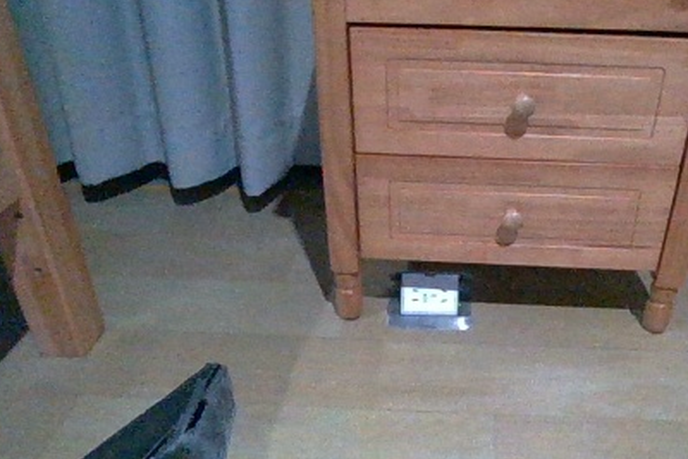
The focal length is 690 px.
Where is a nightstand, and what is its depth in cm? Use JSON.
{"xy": [528, 64], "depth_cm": 71.6}
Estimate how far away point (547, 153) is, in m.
0.76
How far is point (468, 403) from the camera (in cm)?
81.9
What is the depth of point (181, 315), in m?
0.95
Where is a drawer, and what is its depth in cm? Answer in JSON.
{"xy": [454, 93], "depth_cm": 73.5}
